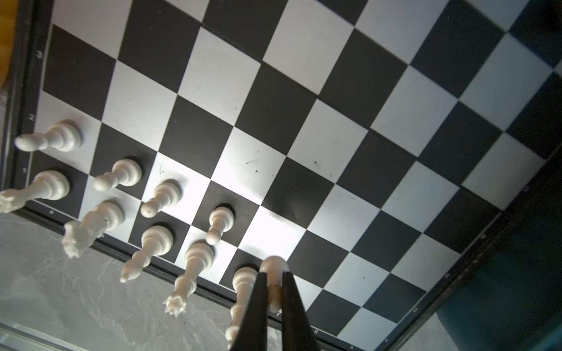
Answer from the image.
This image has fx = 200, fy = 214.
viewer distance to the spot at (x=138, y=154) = 12.3 cm
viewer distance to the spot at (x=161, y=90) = 11.3 cm
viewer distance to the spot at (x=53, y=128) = 11.3 cm
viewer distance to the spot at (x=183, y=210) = 13.3 cm
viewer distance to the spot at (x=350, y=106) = 11.3 cm
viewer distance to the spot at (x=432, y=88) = 11.0 cm
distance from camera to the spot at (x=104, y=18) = 10.4 cm
